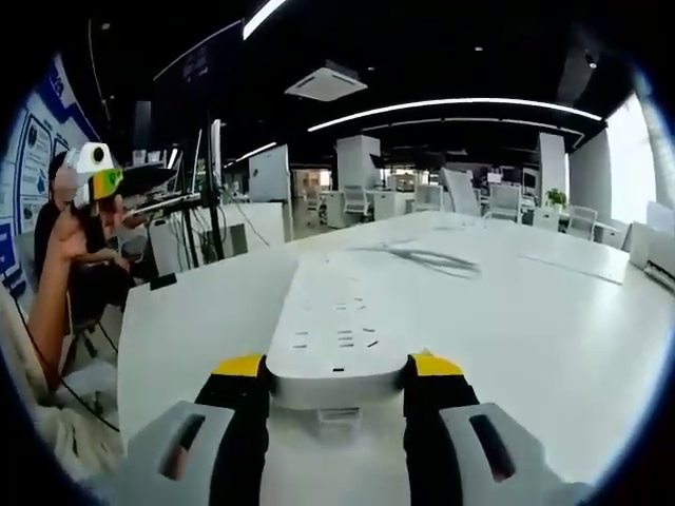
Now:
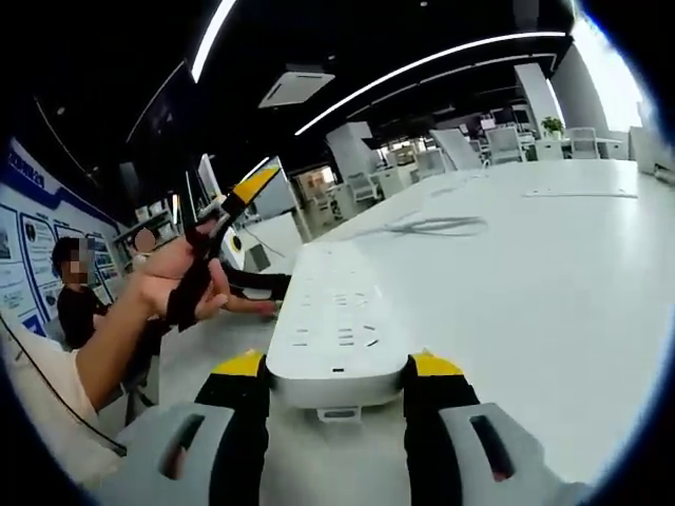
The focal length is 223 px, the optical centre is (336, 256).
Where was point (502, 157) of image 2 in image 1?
[498, 213]
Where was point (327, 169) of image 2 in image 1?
[326, 172]
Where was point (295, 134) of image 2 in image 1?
[308, 129]
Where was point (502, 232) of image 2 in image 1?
[493, 282]
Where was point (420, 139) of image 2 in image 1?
[424, 172]
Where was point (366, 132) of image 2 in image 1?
[376, 149]
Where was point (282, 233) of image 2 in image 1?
[267, 221]
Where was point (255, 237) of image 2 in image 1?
[243, 217]
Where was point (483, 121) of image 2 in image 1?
[490, 174]
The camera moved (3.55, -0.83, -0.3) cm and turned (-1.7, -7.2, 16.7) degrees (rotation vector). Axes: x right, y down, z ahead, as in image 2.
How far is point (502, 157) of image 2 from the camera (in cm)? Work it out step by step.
Match in image 1: (498, 213)
Lens distortion: too large to triangulate
Depth: about 196.6 cm
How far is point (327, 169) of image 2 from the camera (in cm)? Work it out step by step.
Match in image 1: (326, 172)
Lens distortion: small
Without the rotation = (326, 172) rotated by (1.7, 7.2, -16.7) degrees = (329, 167)
Parallax in x = 329 - 327 = 2 px, too small to triangulate
Depth: about 491.0 cm
